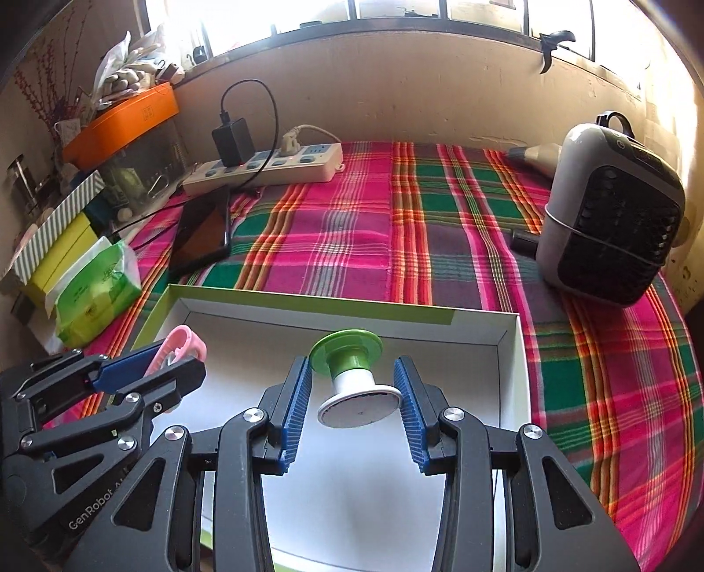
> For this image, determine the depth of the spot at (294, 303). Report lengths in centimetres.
15.8 centimetres
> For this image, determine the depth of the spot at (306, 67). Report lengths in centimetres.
32.4 centimetres
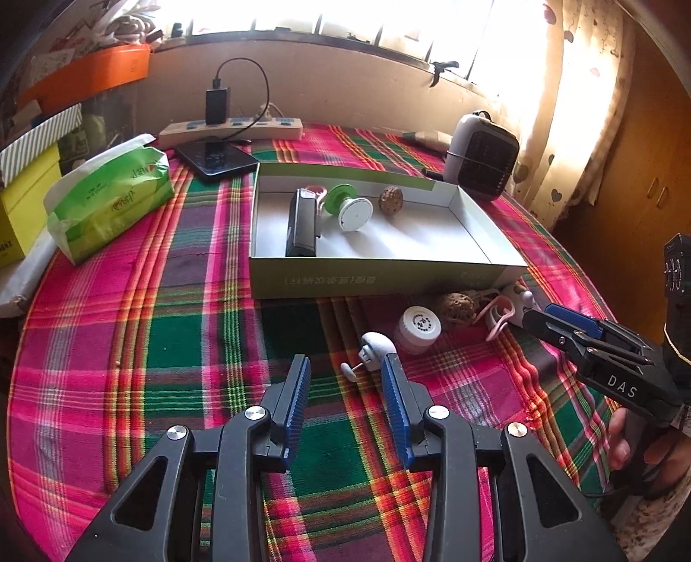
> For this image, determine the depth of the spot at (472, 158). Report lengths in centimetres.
32.8 centimetres
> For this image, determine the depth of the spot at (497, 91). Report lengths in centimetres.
52.0 centimetres
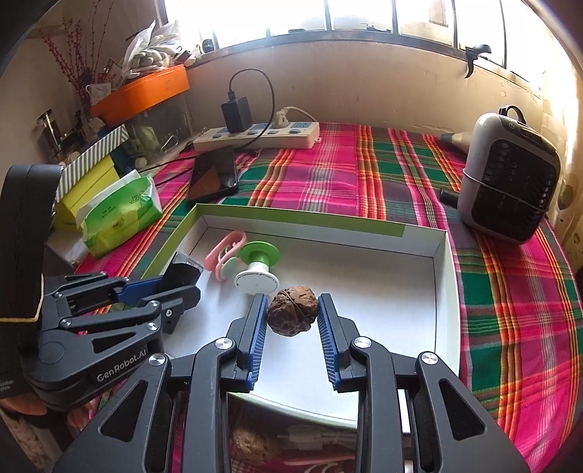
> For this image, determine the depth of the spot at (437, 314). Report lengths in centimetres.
14.0 centimetres
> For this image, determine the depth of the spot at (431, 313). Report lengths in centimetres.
14.4 centimetres
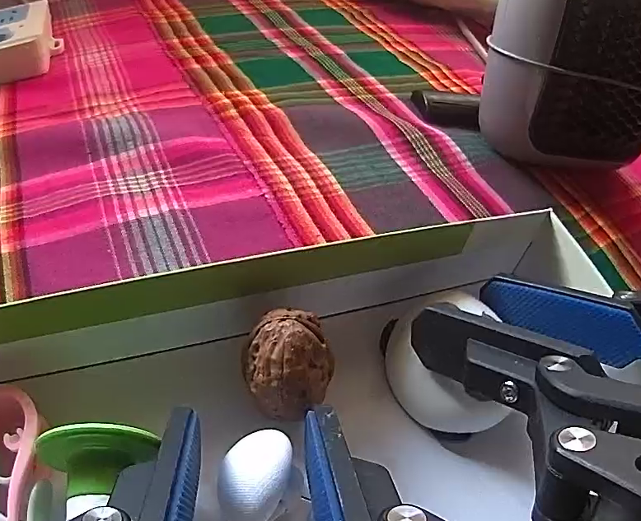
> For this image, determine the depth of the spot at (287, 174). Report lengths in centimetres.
21.5 centimetres
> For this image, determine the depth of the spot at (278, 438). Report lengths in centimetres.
11.4 centimetres
